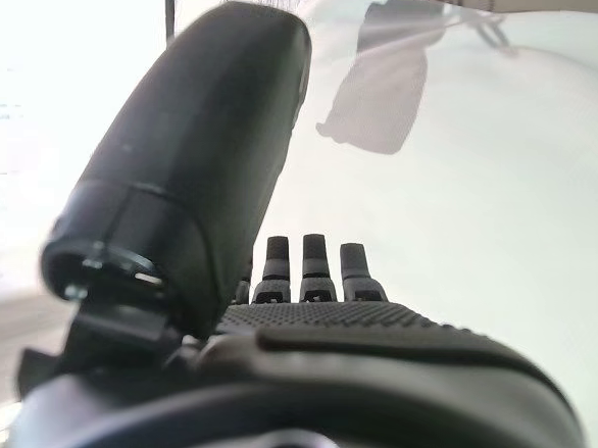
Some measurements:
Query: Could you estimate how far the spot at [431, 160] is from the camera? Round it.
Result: 14 in.
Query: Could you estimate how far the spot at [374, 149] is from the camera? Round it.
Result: 16 in.
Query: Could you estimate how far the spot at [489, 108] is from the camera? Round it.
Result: 13 in.
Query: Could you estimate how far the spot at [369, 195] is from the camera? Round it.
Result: 16 in.
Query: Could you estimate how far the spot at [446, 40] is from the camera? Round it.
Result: 16 in.
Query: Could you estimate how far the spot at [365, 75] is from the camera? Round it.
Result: 18 in.
